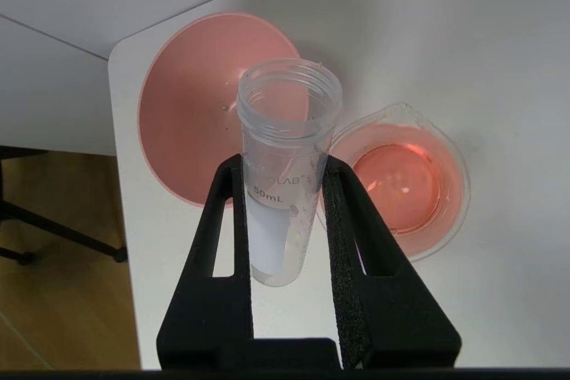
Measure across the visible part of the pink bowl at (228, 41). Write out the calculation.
Physical size ≈ 14.5 cm
Edge pixels: (155, 175), (252, 16)
Size in the image = sqrt((252 - 155)^2 + (175 - 16)^2) = 186 px
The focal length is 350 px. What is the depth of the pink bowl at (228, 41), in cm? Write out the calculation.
Depth = focal length * physical size / size in the image = 350 * 14.5 / 186 = 27.3 cm
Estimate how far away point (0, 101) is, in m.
0.48
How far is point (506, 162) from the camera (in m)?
0.26
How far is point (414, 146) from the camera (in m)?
0.28
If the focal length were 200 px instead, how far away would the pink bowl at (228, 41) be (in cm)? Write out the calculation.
Depth = focal length * physical size / size in the image = 200 * 14.5 / 186 = 15.6 cm
